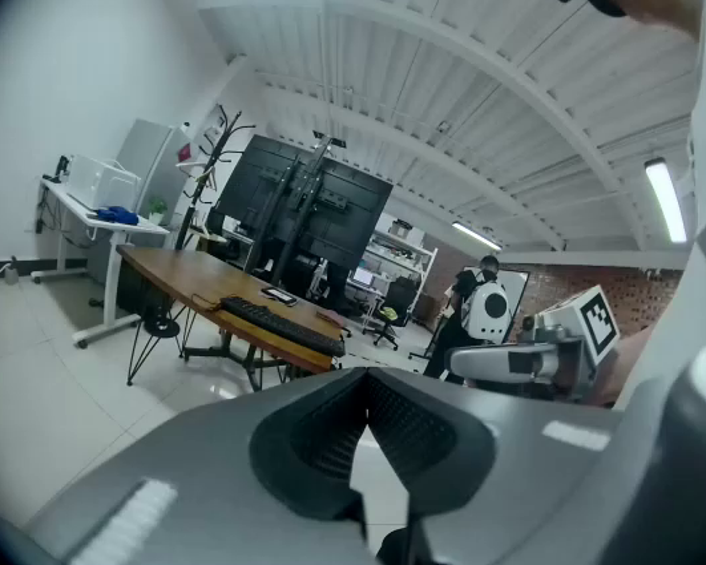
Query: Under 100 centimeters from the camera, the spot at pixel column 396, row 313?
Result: No.
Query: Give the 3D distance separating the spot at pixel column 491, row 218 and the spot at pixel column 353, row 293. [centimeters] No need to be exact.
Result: 299 centimeters.
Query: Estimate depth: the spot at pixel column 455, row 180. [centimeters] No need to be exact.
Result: 266 centimeters.
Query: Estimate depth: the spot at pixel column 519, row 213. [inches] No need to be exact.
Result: 92 inches.
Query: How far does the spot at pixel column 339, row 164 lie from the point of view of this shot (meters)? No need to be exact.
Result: 1.31 meters.
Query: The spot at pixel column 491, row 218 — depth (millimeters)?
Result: 3142 millimeters.
